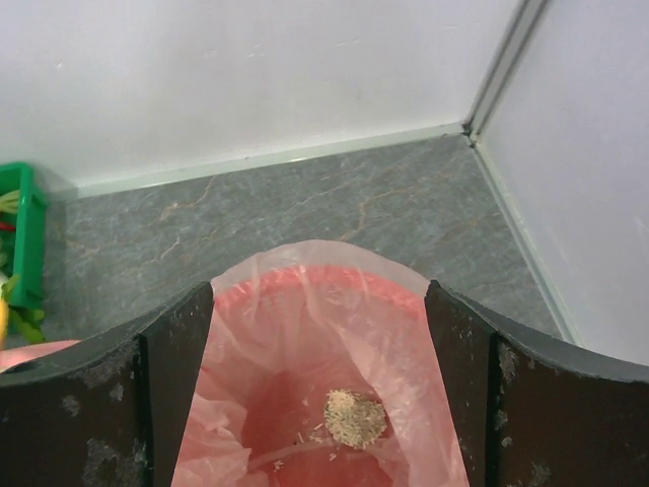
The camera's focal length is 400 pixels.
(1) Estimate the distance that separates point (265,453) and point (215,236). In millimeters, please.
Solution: 293 mm
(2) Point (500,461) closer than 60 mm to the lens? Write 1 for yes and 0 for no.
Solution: 0
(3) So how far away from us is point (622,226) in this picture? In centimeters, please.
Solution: 45.1 cm
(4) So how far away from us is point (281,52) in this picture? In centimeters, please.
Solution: 50.4 cm
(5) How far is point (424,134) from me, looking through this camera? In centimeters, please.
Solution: 67.1 cm
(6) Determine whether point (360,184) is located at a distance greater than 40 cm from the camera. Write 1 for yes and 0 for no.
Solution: 1
